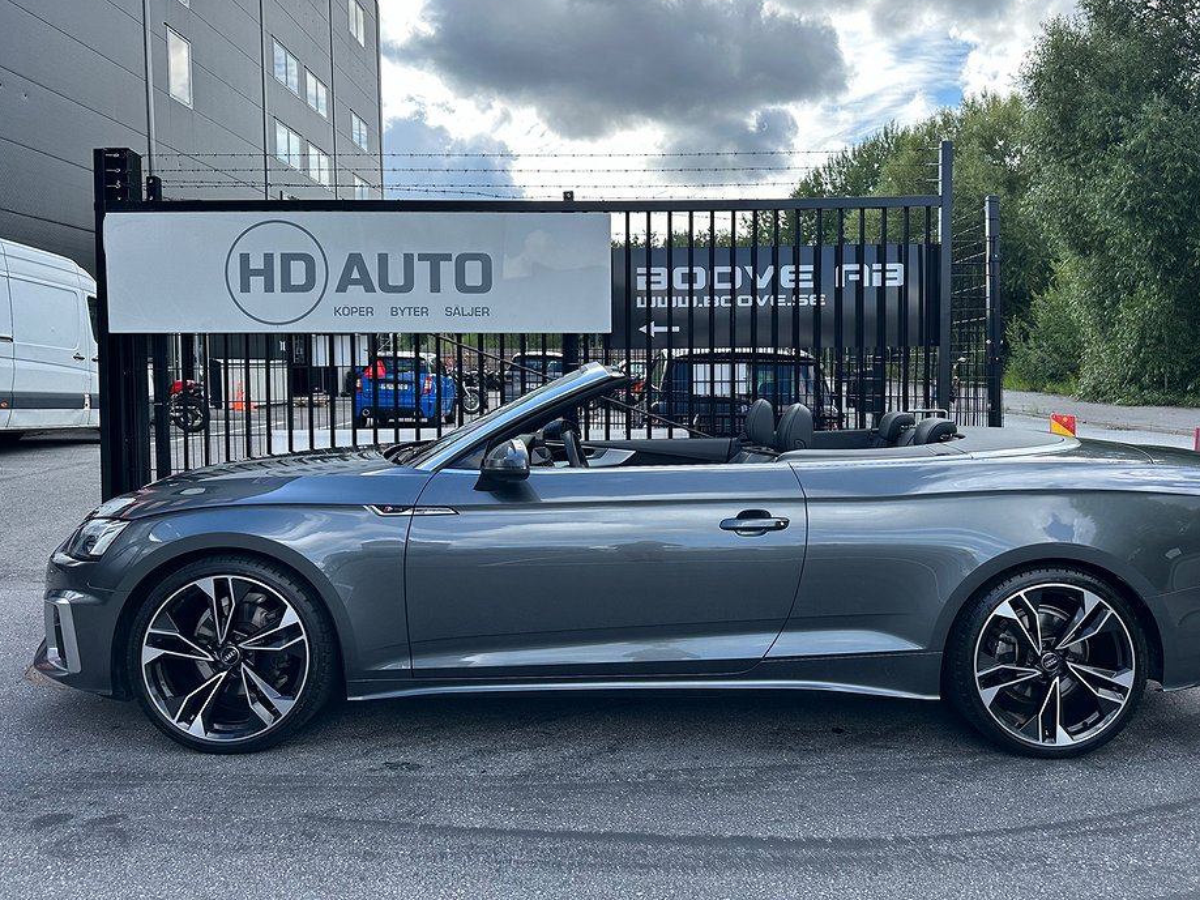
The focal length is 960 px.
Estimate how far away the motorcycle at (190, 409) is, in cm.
619.5
